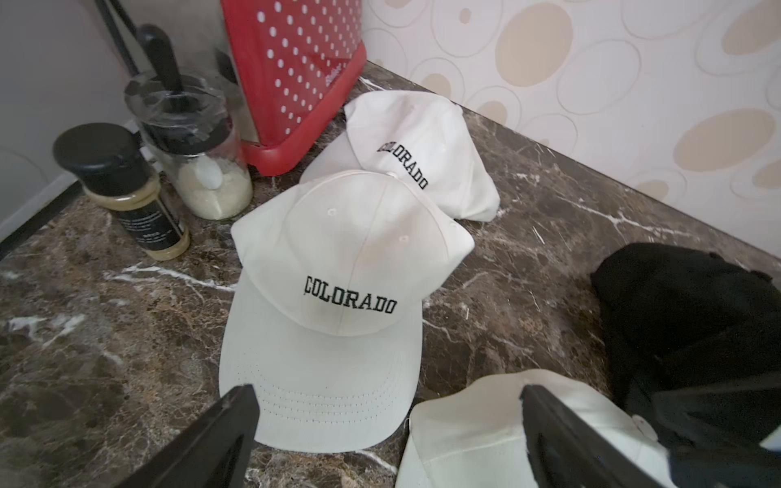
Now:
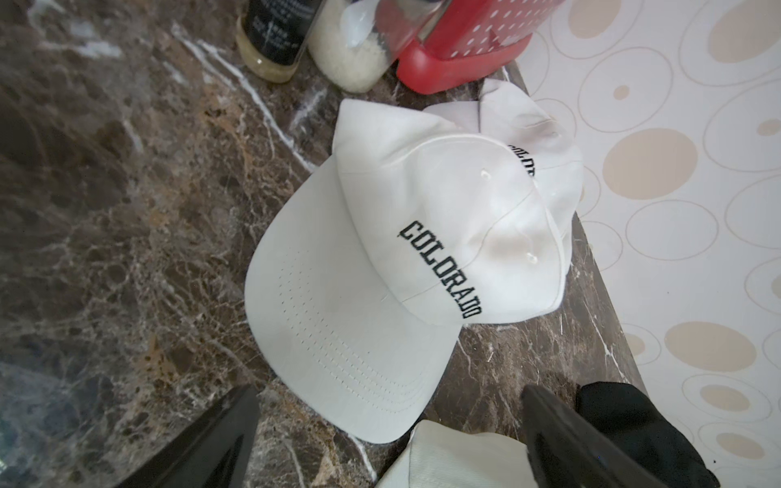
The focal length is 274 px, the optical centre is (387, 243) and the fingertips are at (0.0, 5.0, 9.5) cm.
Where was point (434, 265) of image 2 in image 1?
[331, 299]
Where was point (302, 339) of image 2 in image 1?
[268, 411]
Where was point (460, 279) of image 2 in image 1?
[354, 295]
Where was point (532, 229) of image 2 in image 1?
[402, 214]
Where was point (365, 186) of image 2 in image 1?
[269, 274]
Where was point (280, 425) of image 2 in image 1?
[296, 474]
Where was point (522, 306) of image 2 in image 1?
[423, 275]
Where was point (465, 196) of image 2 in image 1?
[326, 236]
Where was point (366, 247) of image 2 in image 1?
[289, 316]
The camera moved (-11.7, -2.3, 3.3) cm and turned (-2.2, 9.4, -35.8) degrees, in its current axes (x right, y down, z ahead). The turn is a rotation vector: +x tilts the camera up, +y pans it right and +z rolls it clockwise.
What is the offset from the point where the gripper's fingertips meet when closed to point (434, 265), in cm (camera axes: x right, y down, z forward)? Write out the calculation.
Same point in image 1: (331, 299)
Lens distortion: small
With the camera's turn undone = (331, 299) rotated by (2.2, -9.4, 35.8) degrees = (265, 232)
Disparity in x = 265 - 434 = -169 px
Pixels from centre = 265 - 387 = -122 px
Depth = (focal length * move right - pixels from centre * move ahead) / disparity = (274 * (-11.7) - (-122) * 3.3) / (-169) = (-3205.8 - (-402.6)) / (-169) = -2803.2 / (-169) = 16.6 cm
Right of the camera = (x - centre x) * depth / focal length = (434 - 387) * 16.6 / 274 = 2.8 cm
Down from the camera = (y - centre y) * depth / focal length = (265 - 243) * 16.6 / 274 = 1.3 cm
From the fingertips = (right, down, depth) - fingertips = (2.8, 1.3, 16.6) - (0.0, 5.0, 9.5) = (2.8, -3.7, 7.1) cm
Would closing now pinch that exact spot? no
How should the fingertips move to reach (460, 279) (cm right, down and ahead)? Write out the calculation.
Same point in image 1: (354, 295)
Lens distortion: small
With the camera's turn undone = (354, 295) rotated by (2.2, -9.4, 35.8) degrees = (288, 243)
Disparity in x = 288 - 460 = -172 px
Pixels from centre = 288 - 387 = -99 px
Depth = (focal length * move right - pixels from centre * move ahead) / disparity = (274 * (-11.7) - (-99) * 3.3) / (-172) = (-3205.8 - (-326.7)) / (-172) = -2879.1 / (-172) = 16.7 cm
Right of the camera ~ 4.5 cm
Down from the camera ~ 2.0 cm
From the fingertips = (right, down, depth) - fingertips = (4.5, 2.0, 16.7) - (0.0, 5.0, 9.5) = (4.5, -3.0, 7.2) cm
Would closing now pinch that exact spot? no
